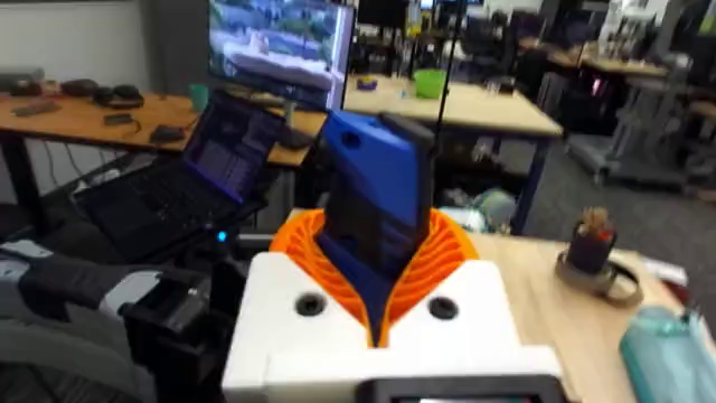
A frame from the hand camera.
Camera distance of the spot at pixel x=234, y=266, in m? 0.30 m
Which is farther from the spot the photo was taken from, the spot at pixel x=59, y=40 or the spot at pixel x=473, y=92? the spot at pixel x=473, y=92
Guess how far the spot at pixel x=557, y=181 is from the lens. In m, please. 3.68 m
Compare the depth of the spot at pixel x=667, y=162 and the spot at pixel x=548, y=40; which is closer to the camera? the spot at pixel x=667, y=162
